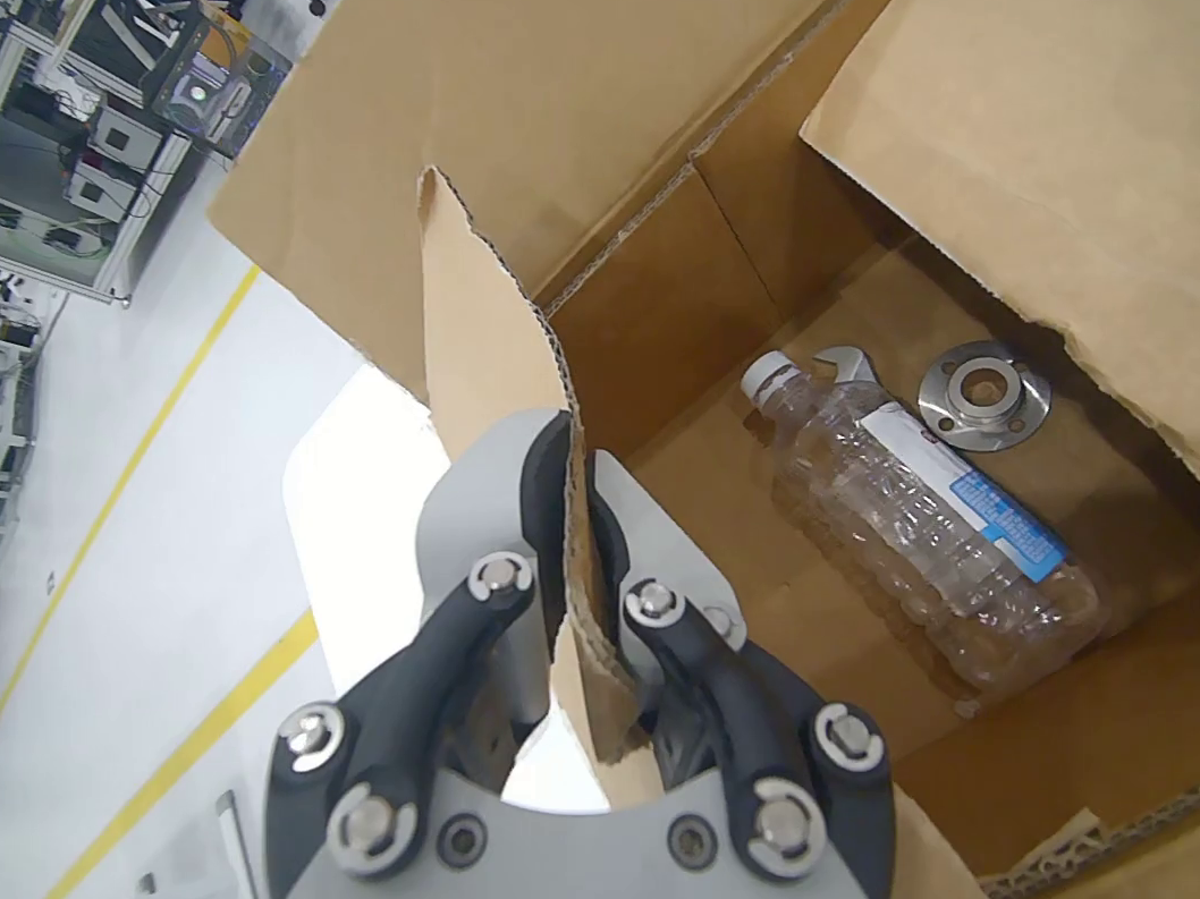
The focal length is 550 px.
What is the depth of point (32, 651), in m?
2.99
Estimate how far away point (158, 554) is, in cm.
216.6
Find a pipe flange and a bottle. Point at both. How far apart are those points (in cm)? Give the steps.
Pipe flange: at (979, 398), depth ≈ 26.6 cm
Bottle: at (973, 568), depth ≈ 22.7 cm
Gap in the image plane ≈ 8.4 cm
Depth gap = 26.6 - 22.7 = 3.9 cm
Straight-line distance = sqrt(gap in the image plane^2 + depth gap^2) = sqrt(8.4^2 + 3.9^2) = 9.3 cm
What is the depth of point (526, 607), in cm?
8.6
